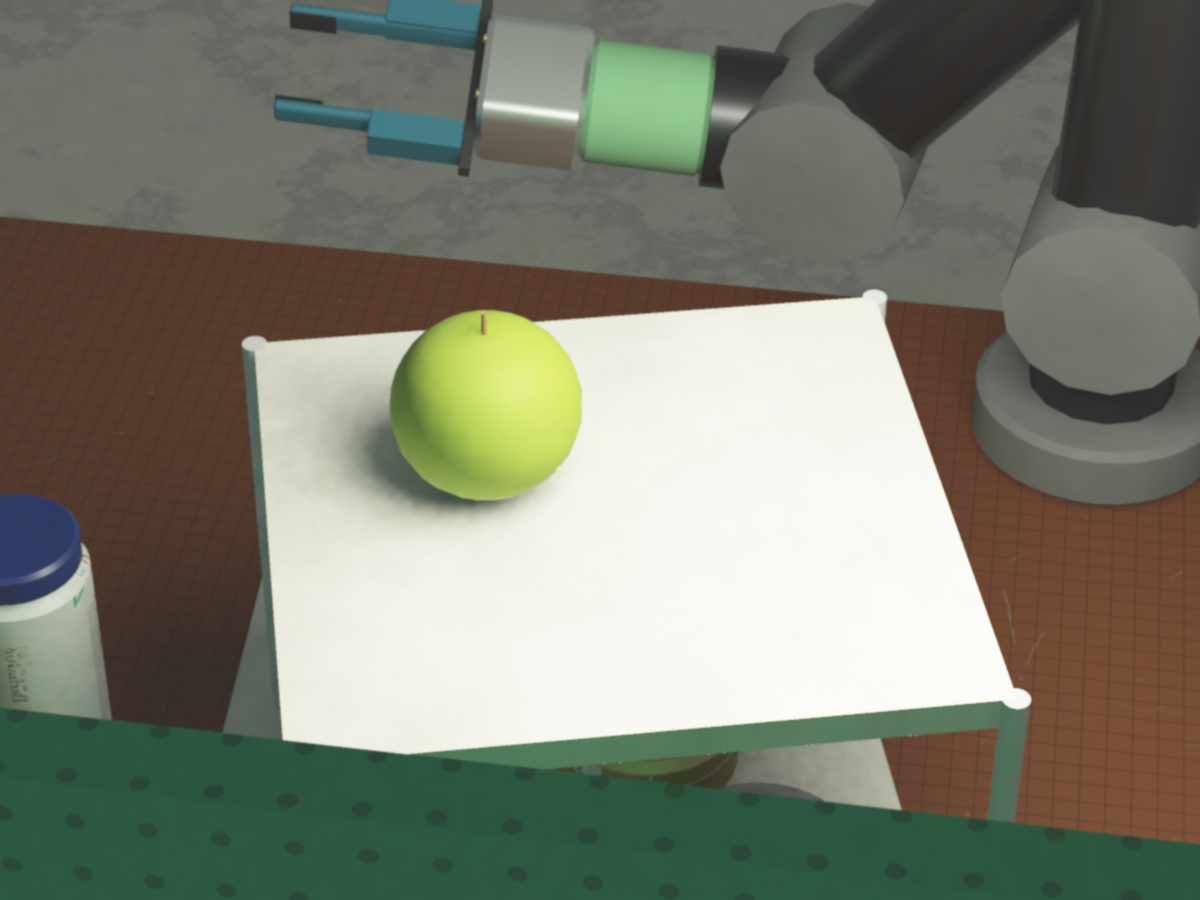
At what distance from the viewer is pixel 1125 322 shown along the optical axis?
1461 millimetres

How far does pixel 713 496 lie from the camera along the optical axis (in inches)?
47.04

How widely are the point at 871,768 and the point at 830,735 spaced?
258mm

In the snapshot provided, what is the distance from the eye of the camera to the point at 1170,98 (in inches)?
55.08

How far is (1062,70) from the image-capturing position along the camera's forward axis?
10.939 ft

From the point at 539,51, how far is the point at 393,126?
8.7 cm

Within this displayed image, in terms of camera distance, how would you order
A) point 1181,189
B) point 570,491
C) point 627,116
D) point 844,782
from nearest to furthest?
1. point 570,491
2. point 844,782
3. point 1181,189
4. point 627,116

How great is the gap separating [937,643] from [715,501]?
117 mm

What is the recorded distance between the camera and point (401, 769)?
60.1 cm

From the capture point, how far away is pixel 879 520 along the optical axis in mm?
1184

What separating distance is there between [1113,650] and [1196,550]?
0.091 metres

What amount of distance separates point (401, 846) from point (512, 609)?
549mm

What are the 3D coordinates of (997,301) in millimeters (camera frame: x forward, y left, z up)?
(2988, -401, 150)

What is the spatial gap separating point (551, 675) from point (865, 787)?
280 millimetres

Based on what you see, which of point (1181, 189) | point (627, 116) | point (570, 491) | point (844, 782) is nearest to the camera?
point (570, 491)

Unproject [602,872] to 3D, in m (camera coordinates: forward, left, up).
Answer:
(0.588, -0.001, -0.084)

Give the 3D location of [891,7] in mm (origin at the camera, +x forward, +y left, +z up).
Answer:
(1492, -147, 223)

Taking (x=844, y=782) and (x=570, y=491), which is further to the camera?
(x=844, y=782)

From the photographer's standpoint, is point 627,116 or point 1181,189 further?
point 627,116

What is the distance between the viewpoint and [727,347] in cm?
127.3

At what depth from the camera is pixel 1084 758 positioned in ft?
4.538

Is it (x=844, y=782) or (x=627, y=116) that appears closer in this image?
(x=844, y=782)

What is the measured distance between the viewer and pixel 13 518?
1.279 m
